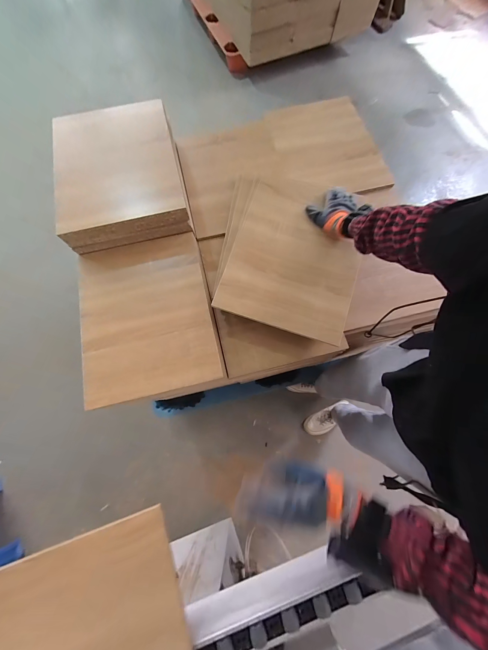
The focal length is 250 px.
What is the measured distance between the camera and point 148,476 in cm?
111.5

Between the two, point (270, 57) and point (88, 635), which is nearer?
point (88, 635)

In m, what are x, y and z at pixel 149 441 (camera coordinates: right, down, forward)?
(-0.443, 0.549, 1.185)

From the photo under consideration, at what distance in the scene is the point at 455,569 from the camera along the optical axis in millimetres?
300

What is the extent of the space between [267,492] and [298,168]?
89.8cm

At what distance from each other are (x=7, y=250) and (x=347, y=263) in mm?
1754

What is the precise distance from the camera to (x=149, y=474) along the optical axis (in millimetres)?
1118

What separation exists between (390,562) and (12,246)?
1.95m

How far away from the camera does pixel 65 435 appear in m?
1.37

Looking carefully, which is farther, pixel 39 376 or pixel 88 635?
pixel 39 376

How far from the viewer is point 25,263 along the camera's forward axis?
4.691 ft

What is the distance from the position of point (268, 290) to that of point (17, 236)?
1.55 metres

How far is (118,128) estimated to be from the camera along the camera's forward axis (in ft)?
2.34

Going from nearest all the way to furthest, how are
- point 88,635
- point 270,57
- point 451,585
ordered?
point 451,585 < point 88,635 < point 270,57

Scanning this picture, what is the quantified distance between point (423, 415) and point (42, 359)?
1768 millimetres

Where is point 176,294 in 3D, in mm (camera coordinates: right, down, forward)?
(-178, -82, 671)

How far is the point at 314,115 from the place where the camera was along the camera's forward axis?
0.88 metres

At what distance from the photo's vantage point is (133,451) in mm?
1211

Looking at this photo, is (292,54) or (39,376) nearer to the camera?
(39,376)

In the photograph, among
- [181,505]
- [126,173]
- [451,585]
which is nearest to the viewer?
[451,585]

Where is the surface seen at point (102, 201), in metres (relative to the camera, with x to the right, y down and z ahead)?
(-0.372, -0.325, 0.664)

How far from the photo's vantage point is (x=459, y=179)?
1642 millimetres

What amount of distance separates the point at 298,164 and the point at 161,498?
141.9 cm
